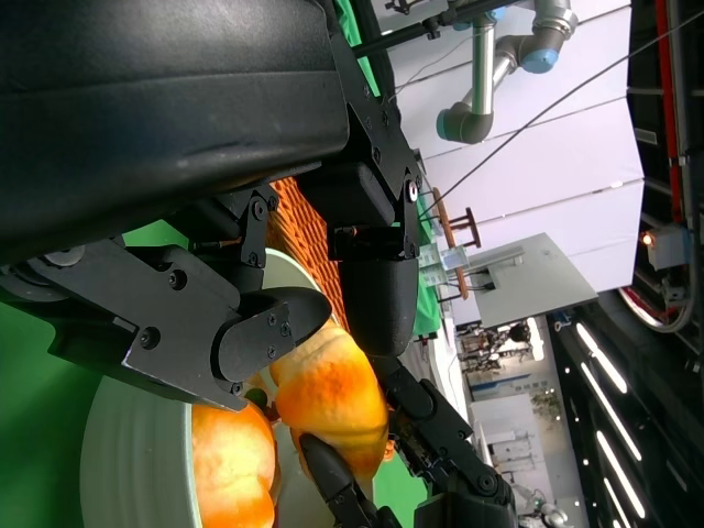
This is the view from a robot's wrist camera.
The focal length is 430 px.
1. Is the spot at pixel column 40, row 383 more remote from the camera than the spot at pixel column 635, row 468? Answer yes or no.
No.
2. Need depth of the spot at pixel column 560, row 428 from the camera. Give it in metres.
Looks like 5.21 metres.
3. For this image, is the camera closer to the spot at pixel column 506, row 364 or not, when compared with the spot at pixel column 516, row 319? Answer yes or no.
No.
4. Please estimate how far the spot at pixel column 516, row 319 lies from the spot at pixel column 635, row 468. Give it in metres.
About 5.30 metres apart.
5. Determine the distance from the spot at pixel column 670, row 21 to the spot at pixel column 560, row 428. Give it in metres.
Just about 4.34 metres.
